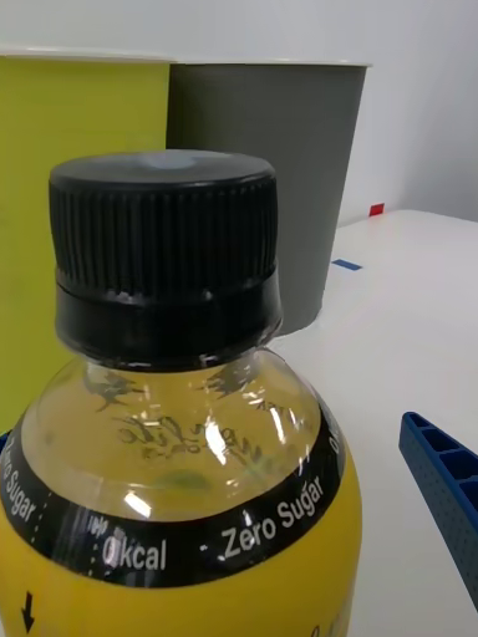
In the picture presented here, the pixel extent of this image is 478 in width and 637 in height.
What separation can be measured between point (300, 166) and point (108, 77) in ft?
0.598

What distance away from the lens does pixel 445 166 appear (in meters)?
0.878

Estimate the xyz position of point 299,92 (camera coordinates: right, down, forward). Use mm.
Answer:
(43, -162, 342)

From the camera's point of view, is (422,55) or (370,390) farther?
(422,55)

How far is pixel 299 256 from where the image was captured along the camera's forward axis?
418 mm

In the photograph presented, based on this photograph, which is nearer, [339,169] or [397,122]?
[339,169]

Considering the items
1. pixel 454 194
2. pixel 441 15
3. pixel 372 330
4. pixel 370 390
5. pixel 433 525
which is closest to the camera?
pixel 433 525

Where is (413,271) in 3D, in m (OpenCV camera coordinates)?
(0.212, -0.057, 0.597)

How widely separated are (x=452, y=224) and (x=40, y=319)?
27.58 inches

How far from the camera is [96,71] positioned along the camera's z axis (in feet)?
0.739

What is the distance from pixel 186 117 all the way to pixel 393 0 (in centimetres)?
47.3

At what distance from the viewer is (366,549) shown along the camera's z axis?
0.829ft

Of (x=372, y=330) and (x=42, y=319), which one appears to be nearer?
(x=42, y=319)

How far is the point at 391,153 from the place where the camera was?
0.768 meters

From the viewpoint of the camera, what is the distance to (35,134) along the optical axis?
22.3cm

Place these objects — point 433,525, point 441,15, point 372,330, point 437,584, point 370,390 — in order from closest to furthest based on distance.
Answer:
point 437,584
point 433,525
point 370,390
point 372,330
point 441,15

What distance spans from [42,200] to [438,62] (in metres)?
0.740

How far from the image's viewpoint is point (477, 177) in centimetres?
95.6

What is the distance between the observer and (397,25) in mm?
660

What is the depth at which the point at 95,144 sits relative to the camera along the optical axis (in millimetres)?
242

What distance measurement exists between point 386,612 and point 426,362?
0.230 meters

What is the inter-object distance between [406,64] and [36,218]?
26.01 inches

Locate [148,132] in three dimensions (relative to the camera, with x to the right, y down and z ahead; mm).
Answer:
(-51, -105, 269)
